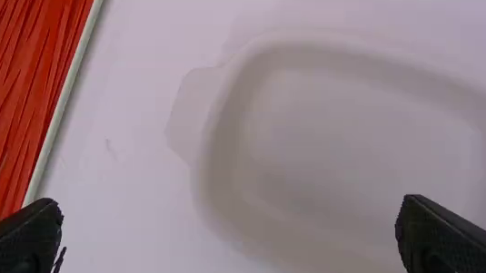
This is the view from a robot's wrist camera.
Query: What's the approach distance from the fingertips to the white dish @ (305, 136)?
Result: 5.3 inches
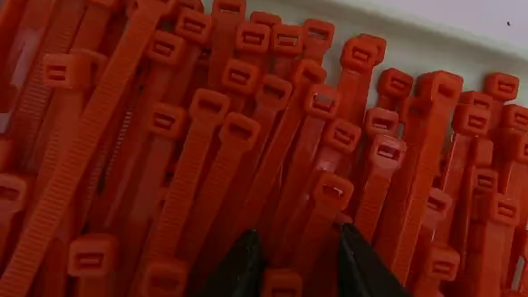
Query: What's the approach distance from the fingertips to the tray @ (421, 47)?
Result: 1.5 inches
